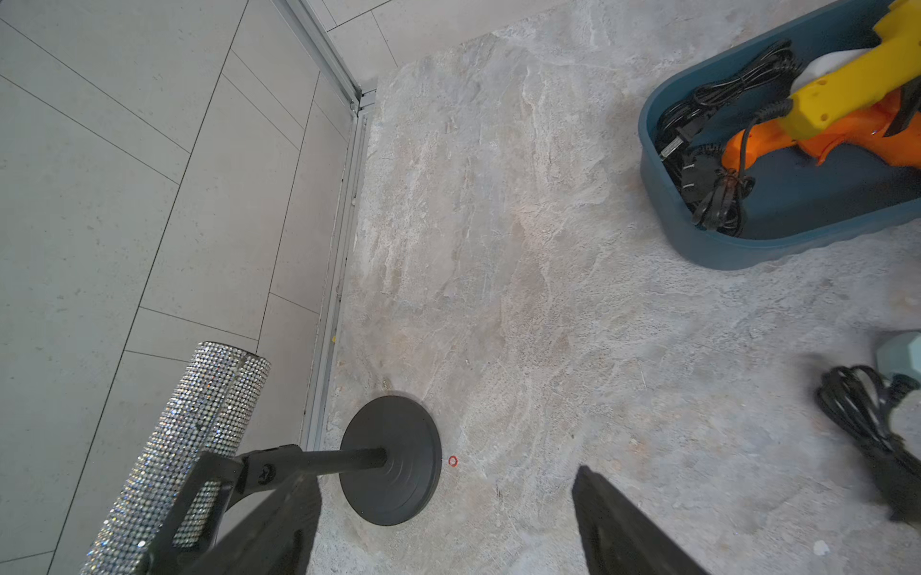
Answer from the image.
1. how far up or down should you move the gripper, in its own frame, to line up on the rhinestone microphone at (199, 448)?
down: 1.4 inches
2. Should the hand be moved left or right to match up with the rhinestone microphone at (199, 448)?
left
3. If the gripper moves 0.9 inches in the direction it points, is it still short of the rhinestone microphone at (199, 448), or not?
yes
